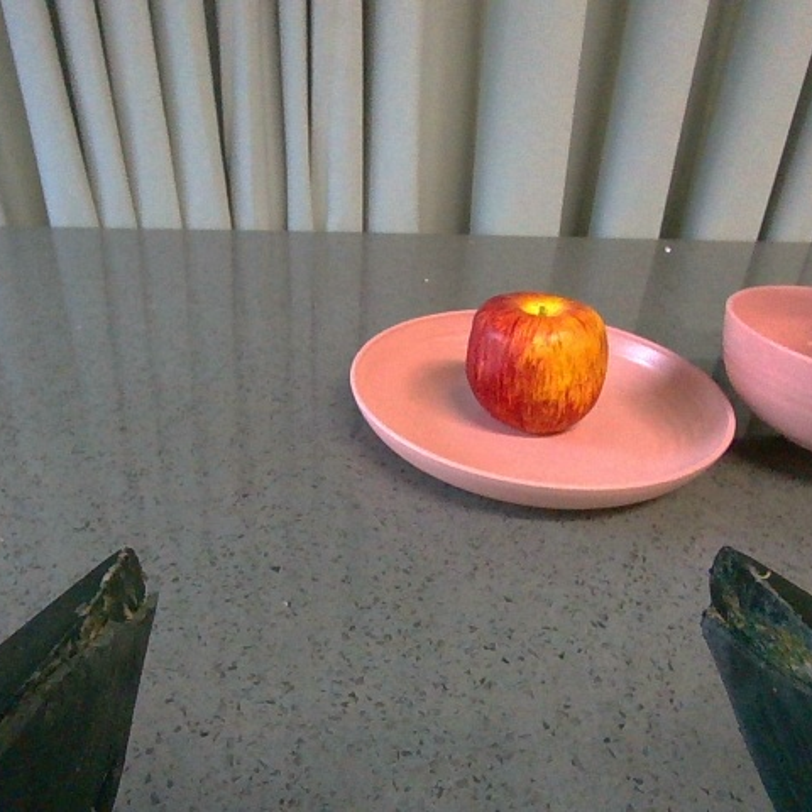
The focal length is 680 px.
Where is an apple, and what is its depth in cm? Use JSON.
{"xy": [537, 345], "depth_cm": 31.6}
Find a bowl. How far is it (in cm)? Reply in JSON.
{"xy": [797, 325], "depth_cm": 38.8}
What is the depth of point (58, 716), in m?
0.075
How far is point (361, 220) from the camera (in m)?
0.717
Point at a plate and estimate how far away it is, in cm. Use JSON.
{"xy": [657, 427], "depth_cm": 35.2}
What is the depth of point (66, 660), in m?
0.076
